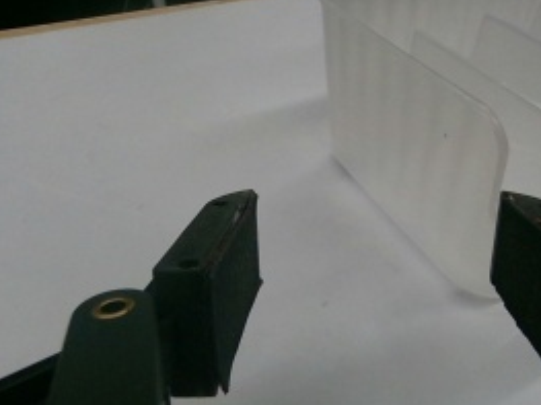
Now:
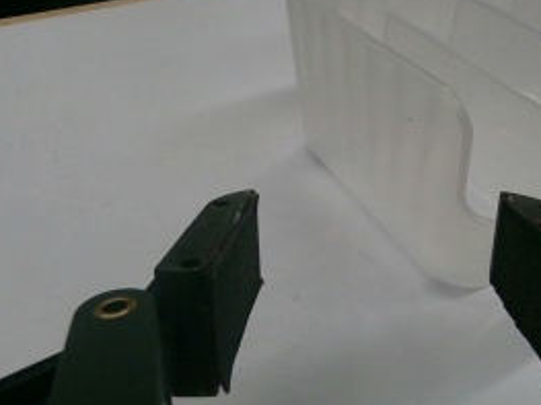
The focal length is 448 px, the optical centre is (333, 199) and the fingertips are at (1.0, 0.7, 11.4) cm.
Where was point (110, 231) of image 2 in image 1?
[143, 234]
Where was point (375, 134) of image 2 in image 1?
[406, 147]
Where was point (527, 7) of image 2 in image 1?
out of view
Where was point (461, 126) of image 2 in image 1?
[498, 142]
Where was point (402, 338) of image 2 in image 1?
[426, 345]
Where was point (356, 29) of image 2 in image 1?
[391, 45]
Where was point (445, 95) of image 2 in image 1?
[482, 112]
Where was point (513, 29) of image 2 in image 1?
[536, 50]
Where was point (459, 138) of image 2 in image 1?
[495, 154]
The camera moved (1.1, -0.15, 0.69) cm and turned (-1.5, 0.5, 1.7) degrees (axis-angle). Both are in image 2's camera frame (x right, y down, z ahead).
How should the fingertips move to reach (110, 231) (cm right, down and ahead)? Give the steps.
Match in image 1: (143, 234)
Lens distortion: small
Corrected for the turn = (143, 234) rotated by (1.5, -0.5, -1.7) degrees = (140, 228)
Disparity in x = 140 - 110 = 30 px
Pixels from centre = 140 - 333 = -193 px
Depth = (focal length * move right - pixels from centre * move ahead) / disparity = (448 * 1.1 - (-193) * 0.69) / 30 = (492.8 - (-133.17)) / 30 = 625.97 / 30 = 20.9 cm
Right of the camera = (x - centre x) * depth / focal length = (110 - 333) * 20.9 / 448 = -10.4 cm
Down from the camera = (y - centre y) * depth / focal length = (231 - 199) * 20.9 / 448 = 1.5 cm
Offset = (right, down, depth) - fingertips = (-10.4, 1.5, 20.9) - (1.0, 0.7, 11.4) = (-11.4, 0.8, 9.5) cm
If I closed now, would that point be between the fingertips? no
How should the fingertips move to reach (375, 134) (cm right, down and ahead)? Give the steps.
Match in image 1: (406, 147)
Lens distortion: small
Corrected for the turn = (406, 147) rotated by (1.5, -0.5, -1.7) degrees = (400, 133)
Disparity in x = 400 - 375 = 25 px
Pixels from centre = 400 - 333 = 67 px
Depth = (focal length * move right - pixels from centre * move ahead) / disparity = (448 * 1.1 - 67 * 0.69) / 25 = (492.8 - 46.23) / 25 = 446.57 / 25 = 17.9 cm
Right of the camera = (x - centre x) * depth / focal length = (375 - 333) * 17.9 / 448 = 1.7 cm
Down from the camera = (y - centre y) * depth / focal length = (134 - 199) * 17.9 / 448 = -2.6 cm
Offset = (right, down, depth) - fingertips = (1.7, -2.6, 17.9) - (1.0, 0.7, 11.4) = (0.7, -3.3, 6.5) cm
If I closed now, would that point be between the fingertips? no
